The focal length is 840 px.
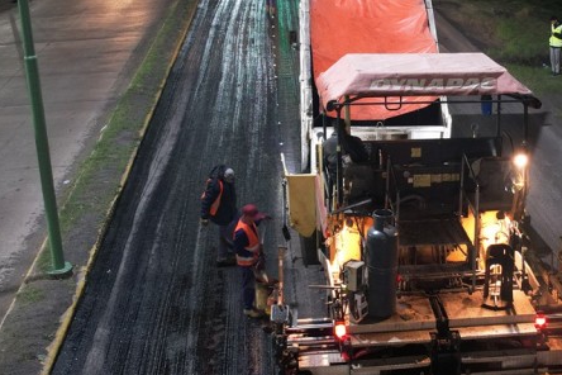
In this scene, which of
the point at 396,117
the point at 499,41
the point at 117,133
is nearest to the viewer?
the point at 396,117

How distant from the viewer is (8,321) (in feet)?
35.7

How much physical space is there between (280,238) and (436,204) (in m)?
3.57

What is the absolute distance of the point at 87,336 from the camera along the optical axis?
10.4 meters

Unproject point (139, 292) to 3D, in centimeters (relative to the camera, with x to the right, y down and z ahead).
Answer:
(-177, 134, 1133)

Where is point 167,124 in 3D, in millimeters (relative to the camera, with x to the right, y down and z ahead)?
(-2262, -1289, 17869)

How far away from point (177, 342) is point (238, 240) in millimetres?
1360

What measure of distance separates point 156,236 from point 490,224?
5342mm

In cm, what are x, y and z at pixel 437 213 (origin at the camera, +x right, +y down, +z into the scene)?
(181, 30, 969)

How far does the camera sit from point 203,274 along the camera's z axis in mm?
11676

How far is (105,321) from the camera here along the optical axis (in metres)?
10.7

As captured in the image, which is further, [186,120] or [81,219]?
[186,120]

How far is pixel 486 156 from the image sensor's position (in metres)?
9.41

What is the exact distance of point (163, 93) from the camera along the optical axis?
20.0 metres

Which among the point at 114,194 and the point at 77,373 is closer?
the point at 77,373

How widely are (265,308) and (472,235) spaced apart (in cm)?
268

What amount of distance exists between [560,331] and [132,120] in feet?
37.5

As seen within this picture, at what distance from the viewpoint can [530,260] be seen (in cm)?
966

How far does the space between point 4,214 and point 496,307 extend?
8.57 meters

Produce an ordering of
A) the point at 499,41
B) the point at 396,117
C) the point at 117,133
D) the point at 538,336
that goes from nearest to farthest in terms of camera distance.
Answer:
the point at 538,336
the point at 396,117
the point at 117,133
the point at 499,41

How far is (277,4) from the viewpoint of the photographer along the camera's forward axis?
96.6 ft

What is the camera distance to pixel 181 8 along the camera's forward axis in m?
29.4

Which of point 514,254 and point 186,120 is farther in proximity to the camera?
point 186,120
